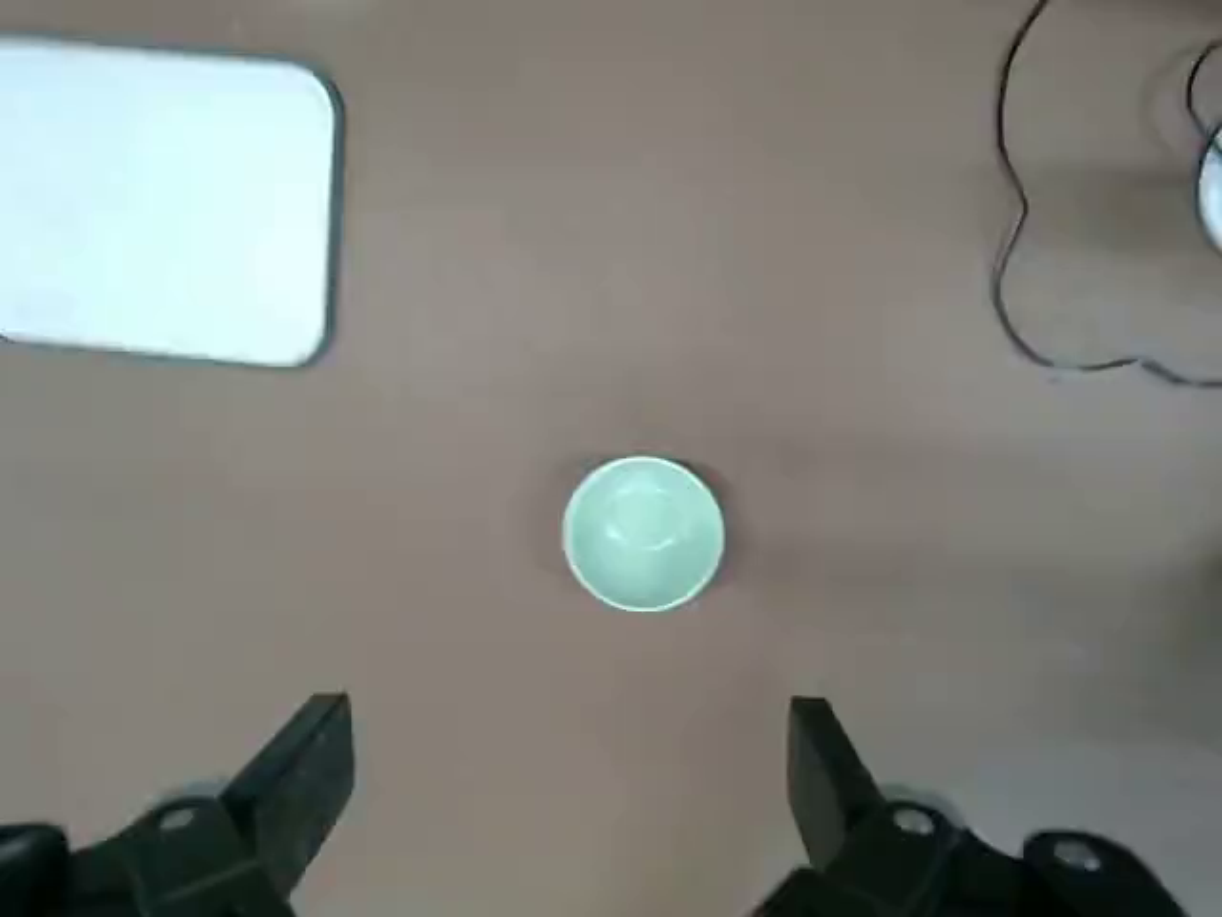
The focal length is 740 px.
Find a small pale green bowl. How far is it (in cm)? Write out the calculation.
Pixel: (642, 520)
Edges: (564, 534), (724, 534)
Span in pixels = 724 - 564 = 160 px
True span: about 12.5 cm
Distance from the camera = focal length * true span / span in pixels = 740 * 12.5 / 160 = 57.8 cm
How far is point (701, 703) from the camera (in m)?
0.630
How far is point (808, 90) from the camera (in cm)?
56.6
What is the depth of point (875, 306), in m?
0.581
